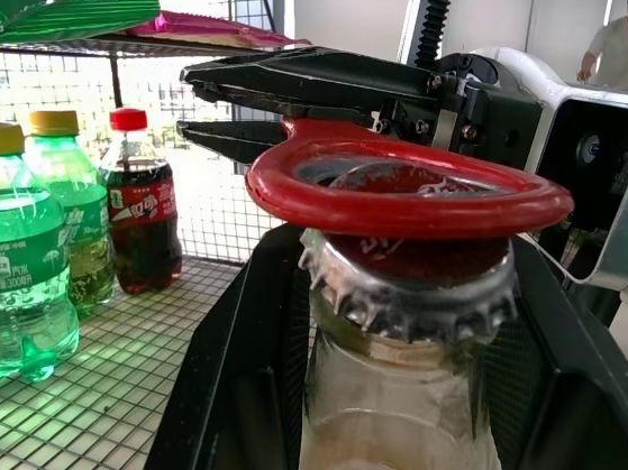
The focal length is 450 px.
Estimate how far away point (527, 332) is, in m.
0.066
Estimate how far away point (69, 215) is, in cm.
31.1
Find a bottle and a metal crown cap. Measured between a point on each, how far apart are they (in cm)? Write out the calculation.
Bottle: at (136, 175), depth: about 35.8 cm
Metal crown cap: at (408, 273), depth: about 6.1 cm
Difference across the image: about 17.8 cm
Depth difference = 35.8 - 6.1 = 29.7 cm
Distance = sqrt(difference across the image^2 + depth difference^2) = sqrt(17.8^2 + 29.7^2) = 34.6 cm
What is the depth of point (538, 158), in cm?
12.4
